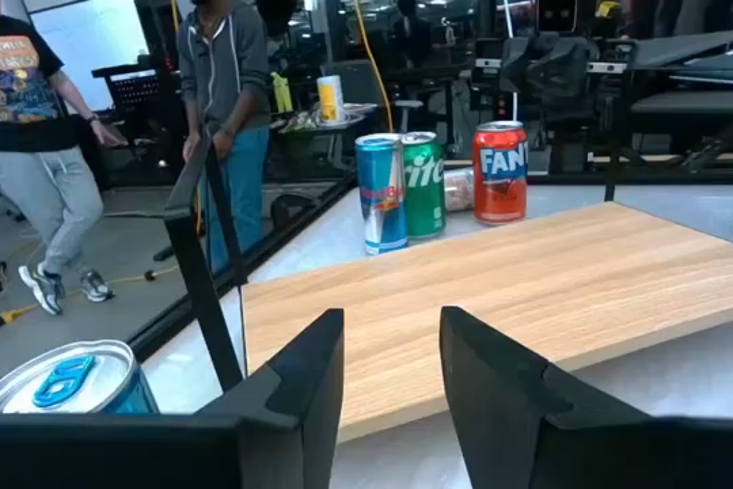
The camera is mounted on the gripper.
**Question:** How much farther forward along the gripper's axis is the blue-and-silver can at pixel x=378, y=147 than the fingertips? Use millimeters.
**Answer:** 385 millimeters

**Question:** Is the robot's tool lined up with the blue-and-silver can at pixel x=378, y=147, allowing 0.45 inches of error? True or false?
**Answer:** False

